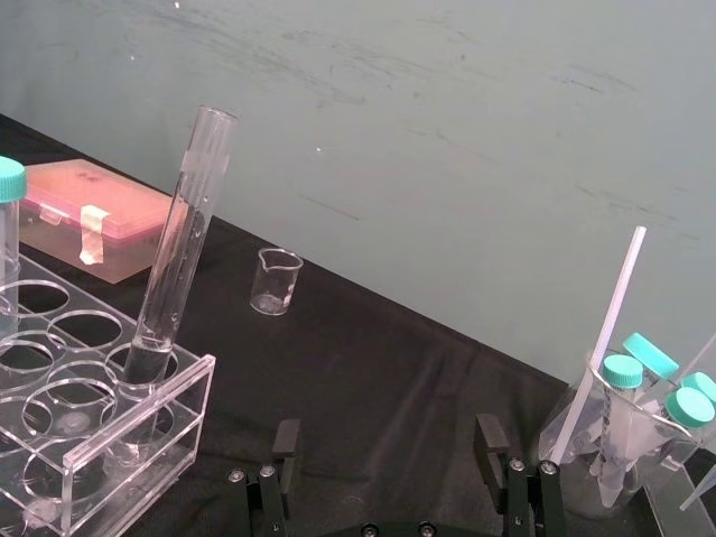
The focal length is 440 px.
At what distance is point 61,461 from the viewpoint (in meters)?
0.149

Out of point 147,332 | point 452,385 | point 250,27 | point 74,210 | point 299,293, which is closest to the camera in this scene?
point 147,332

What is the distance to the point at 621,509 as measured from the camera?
1.004 feet

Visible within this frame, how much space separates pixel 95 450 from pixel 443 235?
63.9 cm

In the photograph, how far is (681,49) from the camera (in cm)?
56.0

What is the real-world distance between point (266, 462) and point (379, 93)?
1.947ft

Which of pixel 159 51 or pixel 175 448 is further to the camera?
pixel 159 51

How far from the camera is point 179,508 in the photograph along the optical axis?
22.3 cm

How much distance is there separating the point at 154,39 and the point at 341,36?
0.365 metres

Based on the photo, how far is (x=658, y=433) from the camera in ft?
0.859

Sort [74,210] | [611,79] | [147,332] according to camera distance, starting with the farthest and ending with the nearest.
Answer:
[611,79], [74,210], [147,332]

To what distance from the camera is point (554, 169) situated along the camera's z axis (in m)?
0.649

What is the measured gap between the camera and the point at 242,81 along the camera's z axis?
77.0cm

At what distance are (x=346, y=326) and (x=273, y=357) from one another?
0.294 ft

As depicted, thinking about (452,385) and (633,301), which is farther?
(633,301)

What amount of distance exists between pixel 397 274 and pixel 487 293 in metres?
0.159

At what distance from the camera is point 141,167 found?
0.908 meters

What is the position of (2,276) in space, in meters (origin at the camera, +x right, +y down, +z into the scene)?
(-0.181, 0.004, 0.225)

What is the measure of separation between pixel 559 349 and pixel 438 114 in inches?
16.89

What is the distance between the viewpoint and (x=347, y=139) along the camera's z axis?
73.9 centimetres

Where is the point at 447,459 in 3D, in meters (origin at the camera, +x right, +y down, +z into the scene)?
(0.064, 0.136, 0.310)

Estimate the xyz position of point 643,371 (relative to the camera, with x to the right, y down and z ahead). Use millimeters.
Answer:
(188, 68, 285)

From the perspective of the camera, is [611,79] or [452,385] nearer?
[452,385]
